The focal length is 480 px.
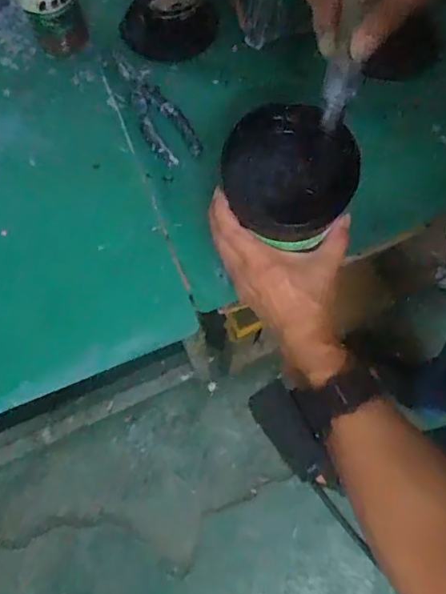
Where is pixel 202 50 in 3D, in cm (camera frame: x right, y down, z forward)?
(-2.6, -31.2, 57.2)

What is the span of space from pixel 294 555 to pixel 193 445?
0.316 meters

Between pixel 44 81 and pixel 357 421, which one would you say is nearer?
pixel 357 421

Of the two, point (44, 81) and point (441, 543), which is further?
point (44, 81)

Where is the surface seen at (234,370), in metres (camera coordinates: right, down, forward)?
(0.026, 0.171, 1.235)

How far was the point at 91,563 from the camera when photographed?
120.4 cm

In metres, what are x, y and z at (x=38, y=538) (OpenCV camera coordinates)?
(-0.424, 0.537, 1.187)

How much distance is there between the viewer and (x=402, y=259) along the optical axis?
0.629m

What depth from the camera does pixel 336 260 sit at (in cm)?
43.7

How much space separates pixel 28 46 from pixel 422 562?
2.115ft

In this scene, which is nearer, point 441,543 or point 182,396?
point 441,543

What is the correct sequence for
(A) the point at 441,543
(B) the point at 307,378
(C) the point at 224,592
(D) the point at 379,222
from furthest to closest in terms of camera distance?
(C) the point at 224,592
(D) the point at 379,222
(B) the point at 307,378
(A) the point at 441,543

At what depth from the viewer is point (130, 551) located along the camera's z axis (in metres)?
1.200

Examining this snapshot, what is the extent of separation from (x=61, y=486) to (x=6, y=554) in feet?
0.612

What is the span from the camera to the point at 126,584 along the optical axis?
1189 millimetres

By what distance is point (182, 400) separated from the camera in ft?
4.057

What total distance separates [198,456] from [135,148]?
0.887m

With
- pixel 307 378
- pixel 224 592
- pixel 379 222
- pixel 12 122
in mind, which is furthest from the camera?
pixel 224 592

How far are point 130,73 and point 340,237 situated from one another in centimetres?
33.8

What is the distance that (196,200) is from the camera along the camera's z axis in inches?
20.35

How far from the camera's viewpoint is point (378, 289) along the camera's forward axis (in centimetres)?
63.3

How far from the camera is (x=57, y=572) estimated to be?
1.191 metres

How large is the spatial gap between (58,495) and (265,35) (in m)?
1.095
